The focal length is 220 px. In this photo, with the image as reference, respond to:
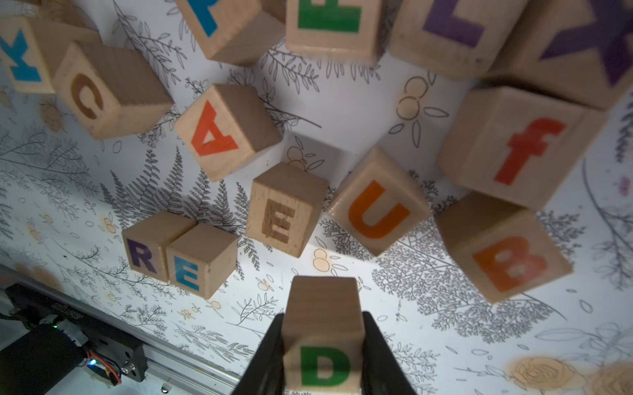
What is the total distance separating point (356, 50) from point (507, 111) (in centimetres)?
4.8

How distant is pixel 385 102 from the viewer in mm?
99

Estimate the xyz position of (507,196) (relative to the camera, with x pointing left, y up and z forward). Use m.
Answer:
(-0.063, 0.001, 0.074)

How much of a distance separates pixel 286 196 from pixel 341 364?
6.2cm

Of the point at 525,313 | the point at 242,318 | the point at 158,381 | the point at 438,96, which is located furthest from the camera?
the point at 158,381

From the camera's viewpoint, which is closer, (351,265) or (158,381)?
(351,265)

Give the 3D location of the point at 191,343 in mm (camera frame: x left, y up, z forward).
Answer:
(129, -136, 223)

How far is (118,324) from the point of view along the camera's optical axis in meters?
0.25

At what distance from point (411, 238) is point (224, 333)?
0.608ft

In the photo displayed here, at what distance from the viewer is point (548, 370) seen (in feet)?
0.42

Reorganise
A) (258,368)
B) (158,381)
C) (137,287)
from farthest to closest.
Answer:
(158,381), (137,287), (258,368)

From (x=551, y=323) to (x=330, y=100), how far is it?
15.9 centimetres

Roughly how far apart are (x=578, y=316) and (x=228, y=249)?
0.644 ft

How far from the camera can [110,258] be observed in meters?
0.20

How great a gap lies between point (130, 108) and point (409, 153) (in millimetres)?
136

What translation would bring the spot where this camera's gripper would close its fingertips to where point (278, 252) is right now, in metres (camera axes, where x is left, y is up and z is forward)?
(0.028, 0.017, 0.054)

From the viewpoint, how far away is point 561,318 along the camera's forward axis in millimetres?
115

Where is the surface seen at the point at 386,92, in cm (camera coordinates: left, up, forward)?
(-3.0, 4.4, 9.8)

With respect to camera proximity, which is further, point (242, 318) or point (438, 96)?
point (242, 318)

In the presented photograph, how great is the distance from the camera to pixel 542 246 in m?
0.08

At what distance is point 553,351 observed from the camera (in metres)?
0.12

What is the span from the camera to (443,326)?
13.6 cm

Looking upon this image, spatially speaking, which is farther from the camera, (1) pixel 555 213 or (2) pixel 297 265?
(2) pixel 297 265

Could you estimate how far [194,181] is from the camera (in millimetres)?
146

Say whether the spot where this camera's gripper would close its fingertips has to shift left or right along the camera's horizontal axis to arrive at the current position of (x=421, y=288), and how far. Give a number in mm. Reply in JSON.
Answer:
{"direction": "right", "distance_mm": 60}

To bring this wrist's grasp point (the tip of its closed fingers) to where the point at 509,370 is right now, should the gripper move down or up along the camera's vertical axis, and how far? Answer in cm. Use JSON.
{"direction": "down", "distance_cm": 4.8}

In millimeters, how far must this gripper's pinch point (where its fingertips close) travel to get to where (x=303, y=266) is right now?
55
